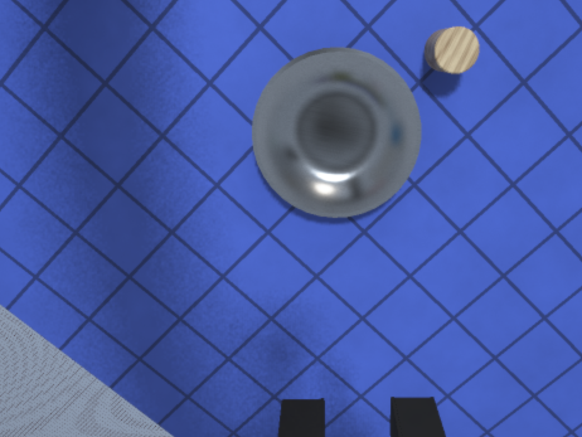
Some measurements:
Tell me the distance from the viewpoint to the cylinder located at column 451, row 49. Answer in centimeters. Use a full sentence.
In this image, the depth of the cylinder located at column 451, row 49 is roughly 34.8 cm.
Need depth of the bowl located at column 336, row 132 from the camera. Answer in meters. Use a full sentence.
The bowl located at column 336, row 132 lies at roughly 0.405 m from the camera.
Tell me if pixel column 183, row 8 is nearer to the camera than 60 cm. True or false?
True.
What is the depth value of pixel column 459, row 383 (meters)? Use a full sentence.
Pixel column 459, row 383 is at a depth of 0.464 m.
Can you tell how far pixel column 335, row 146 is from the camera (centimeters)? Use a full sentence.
From the lens, pixel column 335, row 146 is about 40.8 cm away.
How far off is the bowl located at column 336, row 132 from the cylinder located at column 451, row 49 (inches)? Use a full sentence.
The 3D distance between the cylinder located at column 451, row 49 and the bowl located at column 336, row 132 comes to 3.9 in.
